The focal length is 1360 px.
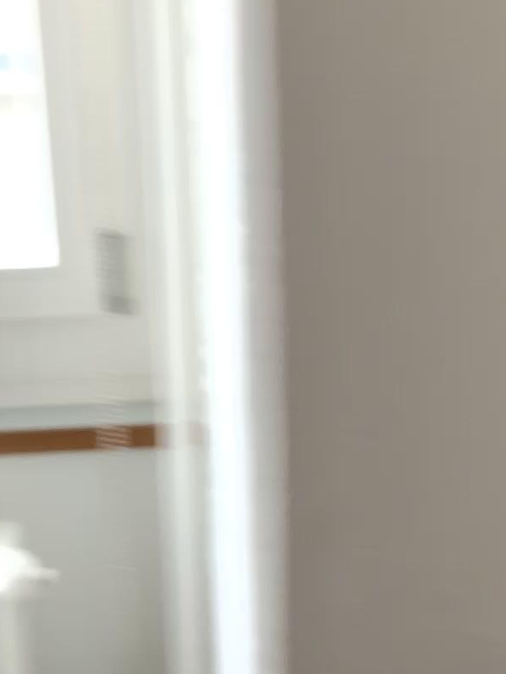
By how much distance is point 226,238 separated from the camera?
1084mm

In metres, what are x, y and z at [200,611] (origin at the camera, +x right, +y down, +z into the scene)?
(-0.06, 0.30, 1.49)

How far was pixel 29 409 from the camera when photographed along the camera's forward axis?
4.86 ft

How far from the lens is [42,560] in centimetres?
154

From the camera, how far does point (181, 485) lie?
134 centimetres

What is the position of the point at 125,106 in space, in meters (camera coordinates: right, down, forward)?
(-0.13, -0.23, 1.33)

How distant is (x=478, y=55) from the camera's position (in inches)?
31.1

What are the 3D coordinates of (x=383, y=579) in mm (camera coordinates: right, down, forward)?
(88, 164, 931)

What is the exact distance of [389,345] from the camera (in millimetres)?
860

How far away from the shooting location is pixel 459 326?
858 mm

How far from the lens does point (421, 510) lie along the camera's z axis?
2.99ft

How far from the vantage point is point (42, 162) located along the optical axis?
1366mm
